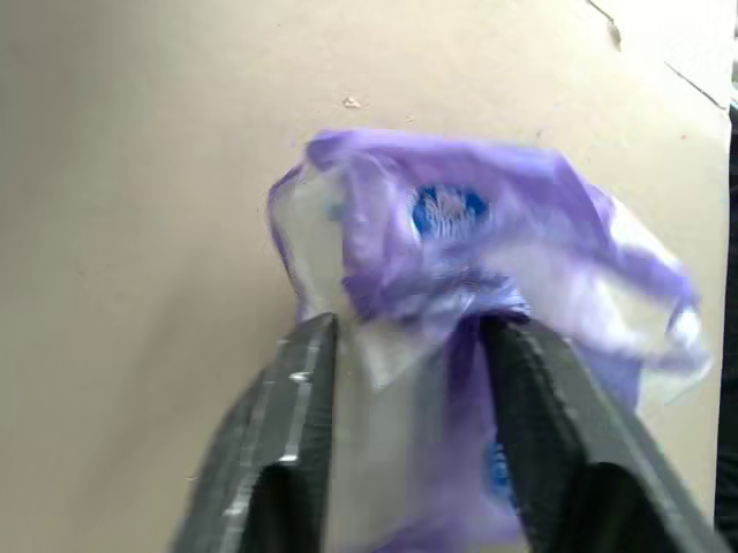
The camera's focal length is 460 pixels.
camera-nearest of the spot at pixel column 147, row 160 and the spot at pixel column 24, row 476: The spot at pixel column 24, row 476.
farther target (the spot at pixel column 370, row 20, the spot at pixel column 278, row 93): The spot at pixel column 370, row 20.
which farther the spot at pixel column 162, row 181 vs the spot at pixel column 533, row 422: The spot at pixel column 162, row 181.
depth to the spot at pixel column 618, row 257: 11 centimetres.
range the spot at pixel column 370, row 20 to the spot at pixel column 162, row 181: 11 centimetres.
